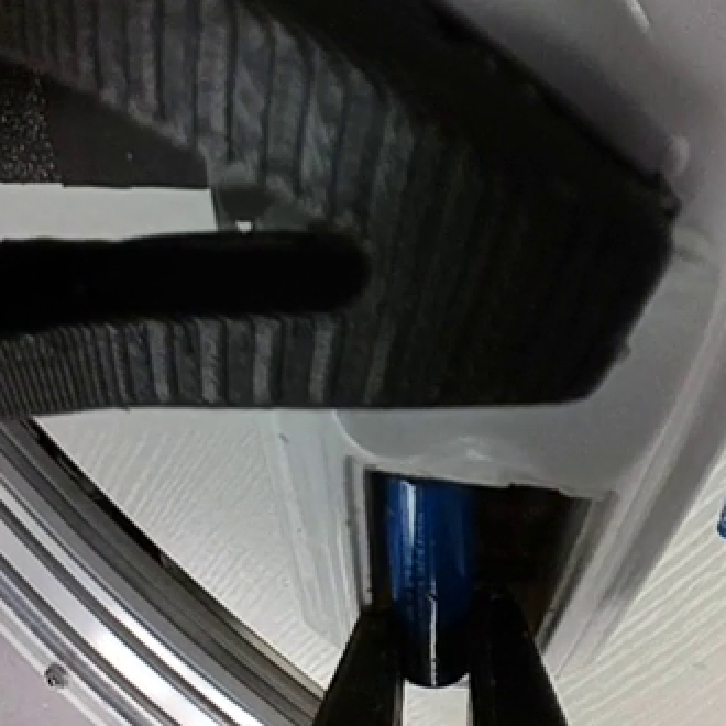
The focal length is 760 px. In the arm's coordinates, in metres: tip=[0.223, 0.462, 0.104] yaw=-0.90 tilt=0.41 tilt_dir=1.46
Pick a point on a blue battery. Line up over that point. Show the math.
Blue battery: at (427, 570)
Where the gripper would land: (432, 640)
Offset right in the image ≈ 0.003 m
Offset up in the image ≈ 0.018 m
Image right, in the arm's axes = (cos(yaw), sin(yaw)) = (cos(-0.90), sin(-0.90)) = (0.622, -0.783)
Image up, in the arm's axes = (-sin(yaw), cos(yaw)) = (0.783, 0.622)
Move = offset right * image right + offset up * image up = 0.003 * (0.622, -0.783) + 0.018 * (0.783, 0.622) = (0.016, 0.009) m
Target = tip + move = (0.223, 0.462) + (0.016, 0.009) = (0.239, 0.471) m
Distance to move = sqrt(0.016^2 + 0.009^2) = 0.018 m
Lined up already (within 0.02 m)? 0.018 < 0.02, so yes
